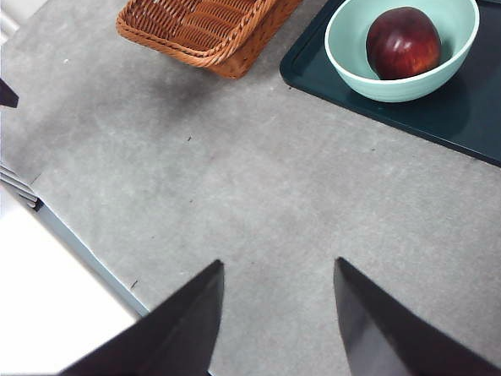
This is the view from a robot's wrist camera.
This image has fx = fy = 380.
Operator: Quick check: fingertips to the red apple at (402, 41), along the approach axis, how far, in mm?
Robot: 217 millimeters.
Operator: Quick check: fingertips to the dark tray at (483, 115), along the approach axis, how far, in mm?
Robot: 206 millimeters.
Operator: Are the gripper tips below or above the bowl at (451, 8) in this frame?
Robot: Below.
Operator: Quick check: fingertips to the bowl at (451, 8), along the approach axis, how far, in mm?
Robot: 245 millimeters.
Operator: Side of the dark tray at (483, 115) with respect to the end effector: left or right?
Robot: Right.
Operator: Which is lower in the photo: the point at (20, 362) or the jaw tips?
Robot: The point at (20, 362).
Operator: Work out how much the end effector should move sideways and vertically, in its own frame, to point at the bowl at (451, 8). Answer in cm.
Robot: Right by 14.5 centimeters, up by 9.0 centimeters.
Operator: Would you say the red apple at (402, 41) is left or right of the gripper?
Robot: Right.
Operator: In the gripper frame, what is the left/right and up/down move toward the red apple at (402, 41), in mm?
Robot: Right by 99 millimeters, up by 64 millimeters.
